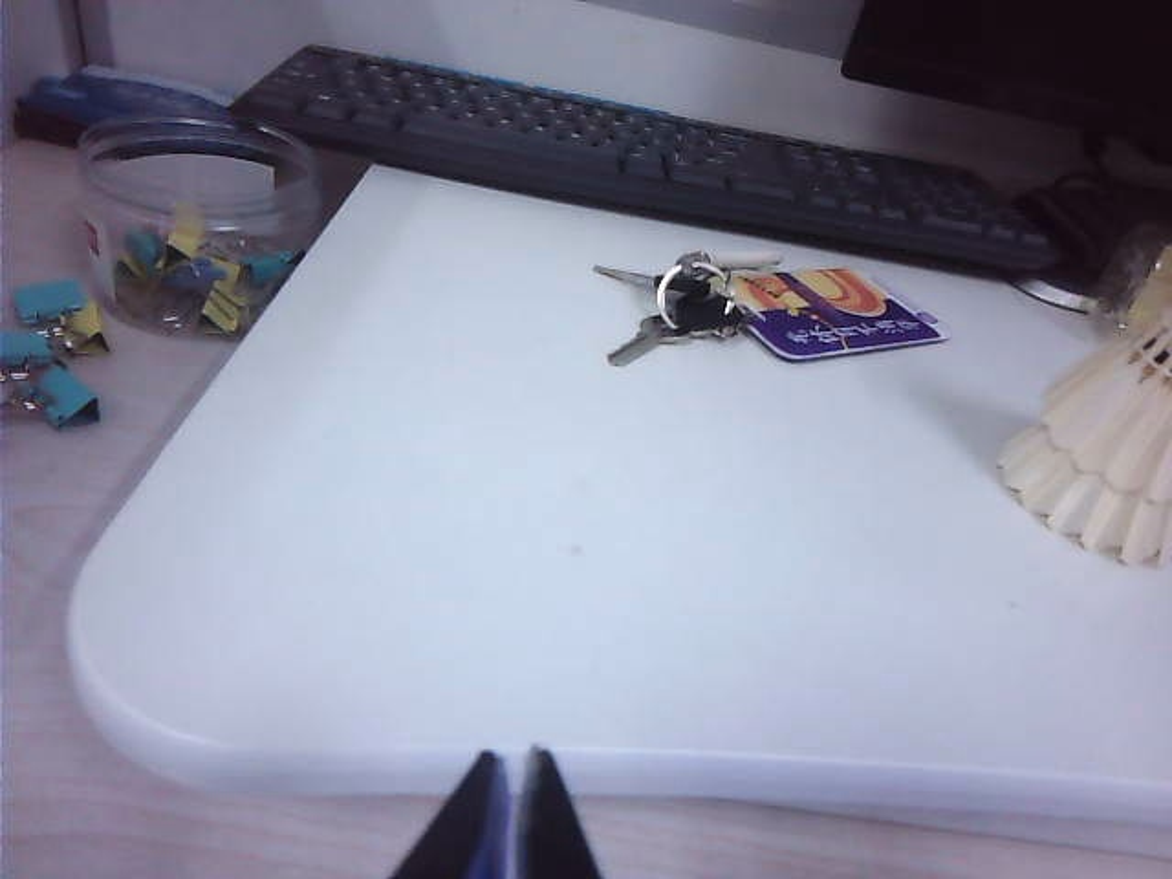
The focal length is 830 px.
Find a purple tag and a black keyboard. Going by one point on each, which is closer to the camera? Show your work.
Purple tag: at (760, 308), depth ≈ 37.8 cm
Black keyboard: at (641, 154), depth ≈ 45.7 cm
Compare the depths: 37.8 < 45.7
Closer to the camera: purple tag
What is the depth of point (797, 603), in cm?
24.2
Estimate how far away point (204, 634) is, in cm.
19.6
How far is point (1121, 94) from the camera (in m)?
0.44
